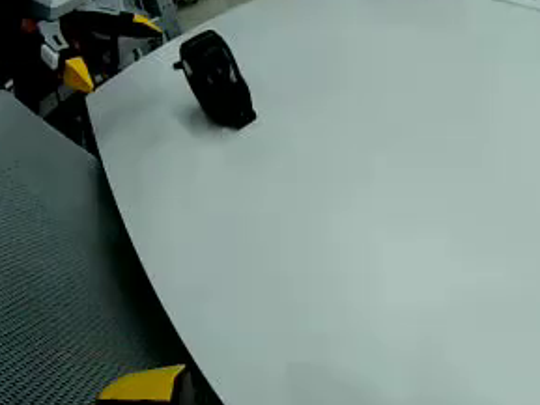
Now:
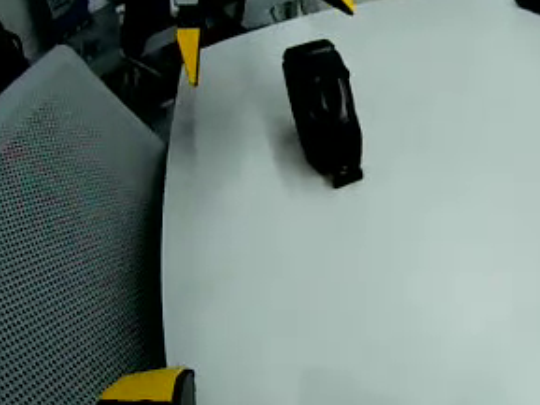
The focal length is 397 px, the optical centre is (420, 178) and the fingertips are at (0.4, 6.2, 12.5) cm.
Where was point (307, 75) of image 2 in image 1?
[198, 52]
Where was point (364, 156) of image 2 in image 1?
[256, 106]
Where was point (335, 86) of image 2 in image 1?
[222, 55]
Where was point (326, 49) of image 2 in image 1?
[209, 35]
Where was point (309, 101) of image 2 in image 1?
[204, 70]
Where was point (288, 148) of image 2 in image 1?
[195, 121]
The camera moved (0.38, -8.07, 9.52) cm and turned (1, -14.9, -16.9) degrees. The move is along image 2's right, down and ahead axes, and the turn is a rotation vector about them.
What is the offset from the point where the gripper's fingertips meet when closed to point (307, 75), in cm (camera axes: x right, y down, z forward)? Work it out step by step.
Same point in image 1: (198, 52)
Lens distortion: too large to triangulate
Depth ≈ 28.0 cm
Right of the camera ≈ -8.4 cm
Down from the camera ≈ -7.7 cm
From the fingertips = (right, down, depth) − fingertips = (-8.4, -7.7, 28.0) − (0.4, 6.2, 12.5) = (-8.8, -13.9, 15.5) cm
Would the fingertips close on that exact spot? no
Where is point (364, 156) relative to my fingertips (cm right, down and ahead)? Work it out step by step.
Same point in image 1: (256, 106)
Lens distortion: too large to triangulate
Depth ≈ 30.2 cm
Right of the camera = (x − centre x) × depth ÷ focal length = (364 − 420) × 30.2 ÷ 397 = -4.3 cm
Down from the camera = (y − centre y) × depth ÷ focal length = (156 − 178) × 30.2 ÷ 397 = -1.7 cm
From the fingertips = (right, down, depth) − fingertips = (-4.3, -1.7, 30.2) − (0.4, 6.2, 12.5) = (-4.7, -7.9, 17.7) cm
Would the fingertips close on that exact spot? no
